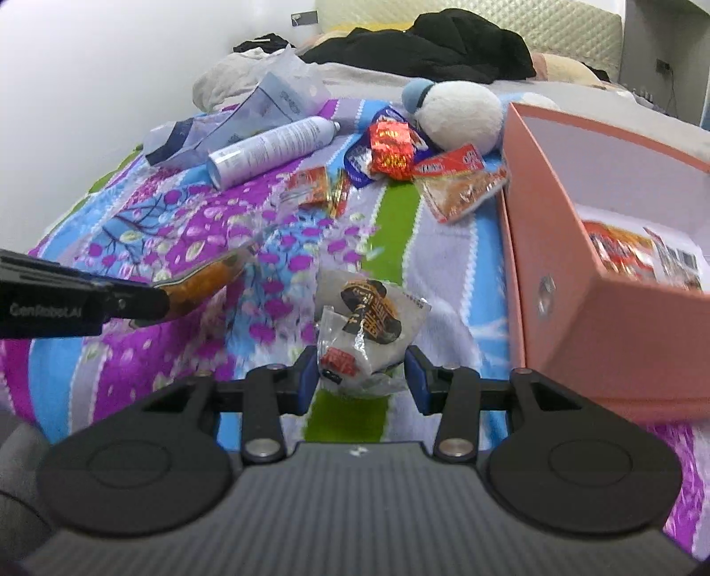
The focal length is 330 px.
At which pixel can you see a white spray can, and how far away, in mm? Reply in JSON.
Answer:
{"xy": [275, 149], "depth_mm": 447}

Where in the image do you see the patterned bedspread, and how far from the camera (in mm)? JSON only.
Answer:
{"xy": [213, 230], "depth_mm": 330}

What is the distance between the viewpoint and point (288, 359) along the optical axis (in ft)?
0.703

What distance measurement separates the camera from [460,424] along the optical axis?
0.065m

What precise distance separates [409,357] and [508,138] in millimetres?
303

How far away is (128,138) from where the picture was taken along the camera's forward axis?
1.022m

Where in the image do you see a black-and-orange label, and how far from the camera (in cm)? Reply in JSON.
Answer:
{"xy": [368, 319], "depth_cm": 13.7}

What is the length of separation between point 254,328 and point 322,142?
37.4cm

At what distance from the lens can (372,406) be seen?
0.191m

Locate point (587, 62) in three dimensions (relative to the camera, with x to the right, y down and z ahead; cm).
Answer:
(130.1, -121.9, 125.2)

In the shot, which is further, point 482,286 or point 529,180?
point 482,286

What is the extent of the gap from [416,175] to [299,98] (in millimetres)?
243

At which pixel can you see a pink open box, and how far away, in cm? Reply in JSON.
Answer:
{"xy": [590, 248], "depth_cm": 10.8}

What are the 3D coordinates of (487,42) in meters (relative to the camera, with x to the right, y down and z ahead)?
(0.349, -0.644, 0.697)

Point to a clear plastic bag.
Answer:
[248,120]

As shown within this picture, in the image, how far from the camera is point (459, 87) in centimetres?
42.7

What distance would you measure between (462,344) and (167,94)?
1.612 m

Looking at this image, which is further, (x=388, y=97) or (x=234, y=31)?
(x=234, y=31)

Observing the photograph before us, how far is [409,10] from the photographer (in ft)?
4.539

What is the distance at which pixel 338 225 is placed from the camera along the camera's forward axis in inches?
14.03

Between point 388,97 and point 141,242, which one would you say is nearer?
point 141,242

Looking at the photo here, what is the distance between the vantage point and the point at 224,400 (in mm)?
84
